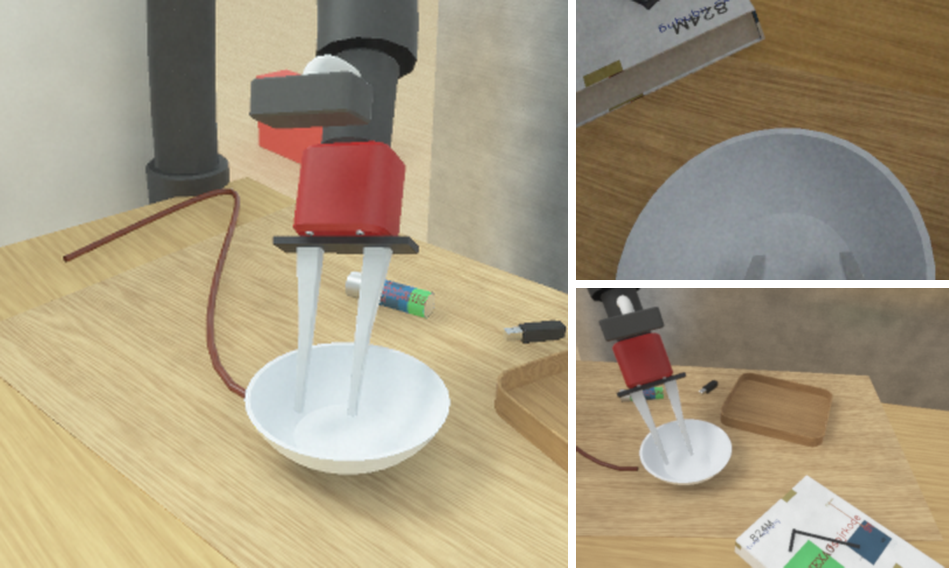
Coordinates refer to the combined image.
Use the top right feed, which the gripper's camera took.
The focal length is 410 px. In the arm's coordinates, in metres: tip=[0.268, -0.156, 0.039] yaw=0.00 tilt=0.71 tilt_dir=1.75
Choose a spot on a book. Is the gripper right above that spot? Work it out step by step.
Book: at (606, 30)
Going straight down, the gripper lands at: (808, 267)
Error right in the image ~ -0.116 m
Error up in the image ~ 0.150 m
Image right, in the arm's axes = (cos(yaw), sin(yaw)) = (cos(0.00), sin(0.00)) = (1.000, 0.000)
Image up, in the arm's axes = (-sin(yaw), cos(yaw)) = (0.000, 1.000)
Move = error right * image right + error up * image up = -0.116 * (1.000, 0.000) + 0.150 * (0.000, 1.000) = (-0.116, 0.150) m
Target = tip + move = (0.268, -0.156) + (-0.116, 0.150) = (0.152, -0.006) m
Distance to move = sqrt((-0.116)**2 + 0.150**2) = 0.190 m
Lined up (within 0.02 m)? 0.190 >= 0.02, so no
